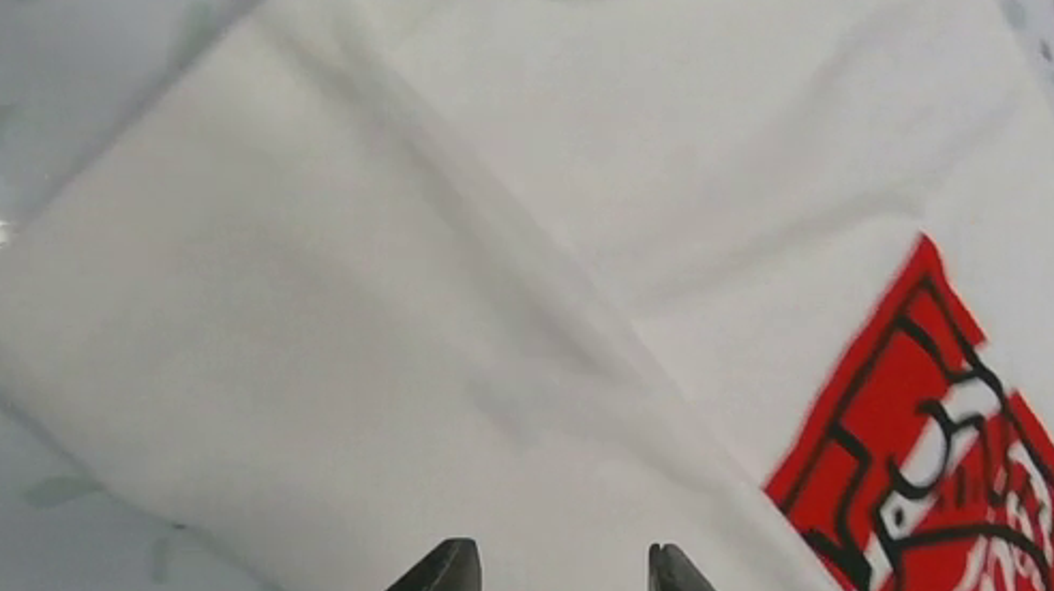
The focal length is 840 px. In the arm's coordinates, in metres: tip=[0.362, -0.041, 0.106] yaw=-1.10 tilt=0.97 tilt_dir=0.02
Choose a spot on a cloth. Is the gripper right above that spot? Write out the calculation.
Cloth: pixel (519, 243)
Going straight down, the gripper lands at: (387, 508)
Offset right in the picture ≈ 0.040 m
Offset up in the picture ≈ 0.076 m
Picture right, in the arm's axes = (cos(yaw), sin(yaw)) = (cos(-1.10), sin(-1.10)) = (0.454, -0.891)
Picture up, in the arm's axes = (-sin(yaw), cos(yaw)) = (0.891, 0.454)
Move = offset right × picture right + offset up × picture up = 0.040 × (0.454, -0.891) + 0.076 × (0.891, 0.454) = (0.086, -0.001) m
Goal = tip + move = (0.362, -0.041) + (0.086, -0.001) = (0.448, -0.042) m
Length of the move = √(0.086² + (-0.001)²) = 0.086 m
Lined up (within 0.02 m)? 0.086 ≥ 0.02, so no
